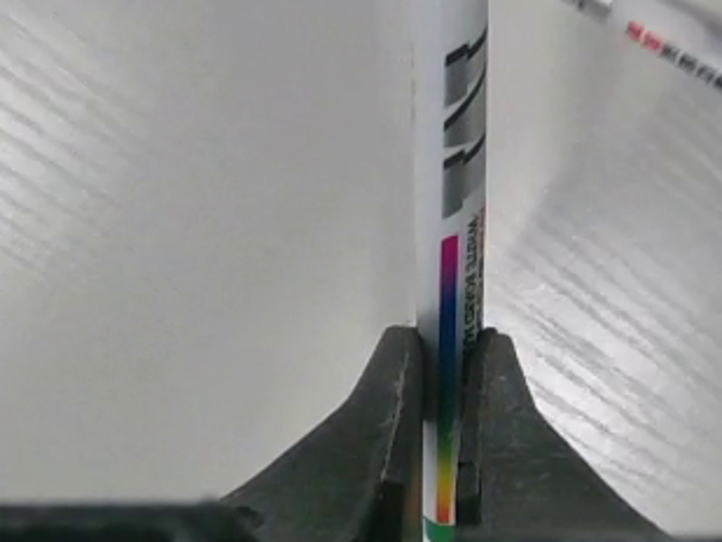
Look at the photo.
1. Depth to the surface at <183, 1>, please. Give it in inches.
approx. 7.2 inches
2. Determine whether the surface at <498, 192> is located at a distance greater than 5 inches from the camera.
yes
3. Give me the depth of the surface at <655, 400>. Give it in inches.
approx. 8.1 inches
4. Find the distance between the surface at <683, 454> and the camera. Give it in inches.
approx. 8.2 inches
